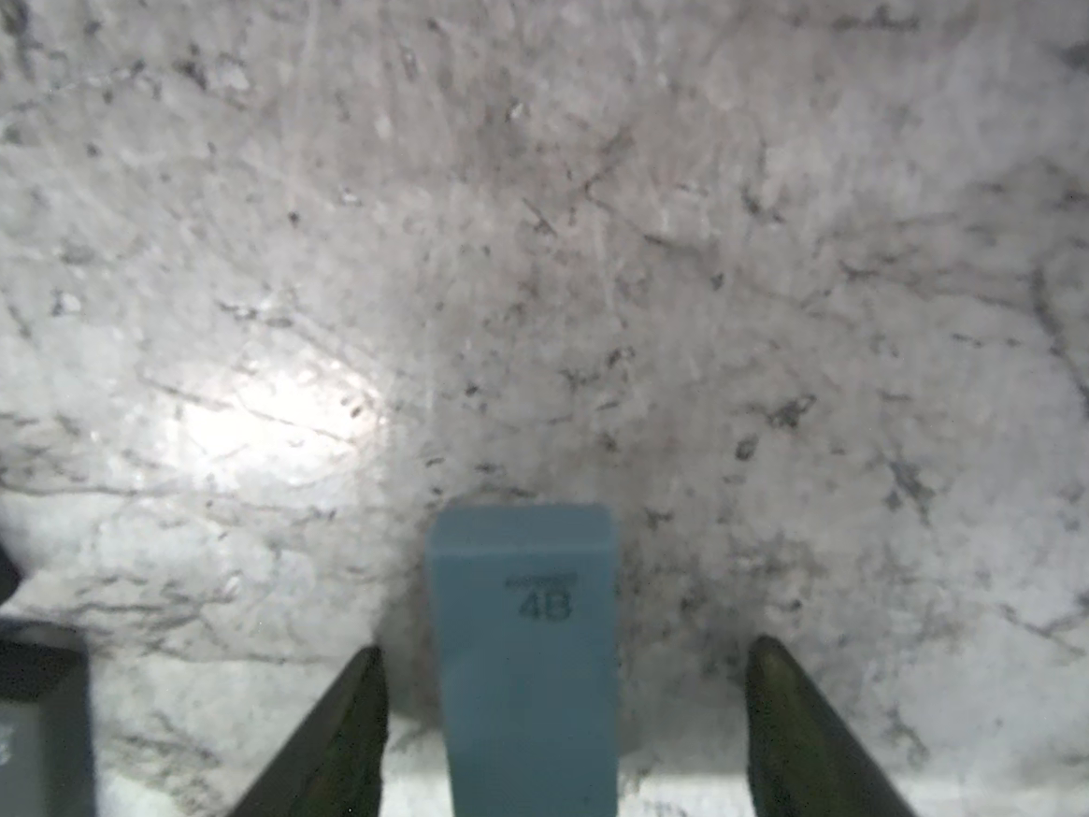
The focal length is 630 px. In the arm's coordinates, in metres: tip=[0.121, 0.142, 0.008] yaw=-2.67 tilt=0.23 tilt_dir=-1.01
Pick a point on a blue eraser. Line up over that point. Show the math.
Blue eraser: at (524, 666)
Where the gripper would land: (574, 685)
Offset right in the picture ≈ -0.006 m
Offset up in the picture ≈ 0.010 m
Picture right, in the arm's axes = (cos(yaw), sin(yaw)) = (cos(-2.67), sin(-2.67)) = (-0.891, -0.454)
Picture up, in the arm's axes = (-sin(yaw), cos(yaw)) = (0.454, -0.891)
Move = offset right × picture right + offset up × picture up = -0.006 × (-0.891, -0.454) + 0.010 × (0.454, -0.891) = (0.010, -0.006) m
Target = tip + move = (0.121, 0.142) + (0.010, -0.006) = (0.131, 0.136) m
Length of the move = √(0.010² + (-0.006)²) = 0.012 m
Lined up before the move (within 0.02 m)? 0.012 < 0.02, so yes
